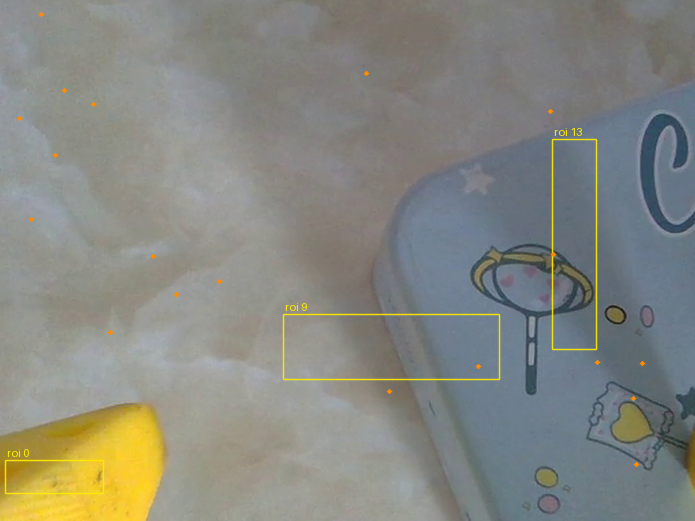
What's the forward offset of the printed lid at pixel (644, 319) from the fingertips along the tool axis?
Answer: The forward offset of the printed lid at pixel (644, 319) from the gripper's fingertips along the approach axis is 0.4 inches.
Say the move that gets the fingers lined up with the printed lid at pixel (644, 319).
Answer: For the TCP to aim directly at the printed lid at pixel (644, 319), the required in-plane correction is 1.6 inches right and 0.7 inches up.
